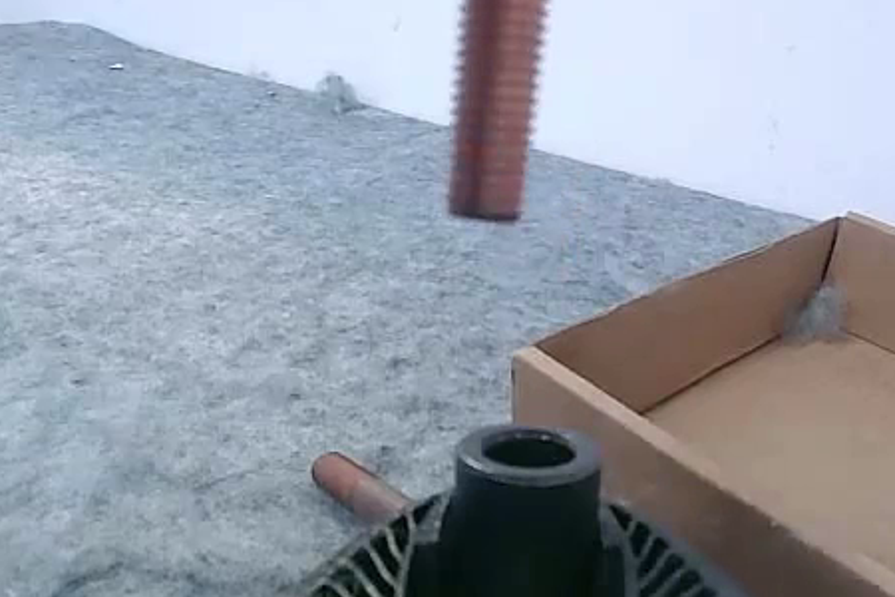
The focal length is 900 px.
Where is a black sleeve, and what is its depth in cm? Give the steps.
Location: (524, 572)
Opposite edges: (440, 575), (601, 575)
Size in pixels = 601 - 440 = 161 px
Actual size ≈ 2.2 cm
Depth = focal length * actual size / size in pixels = 900 * 2.2 / 161 = 12.3 cm
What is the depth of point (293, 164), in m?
0.43
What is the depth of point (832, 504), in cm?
23.1
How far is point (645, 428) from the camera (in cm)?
18.6
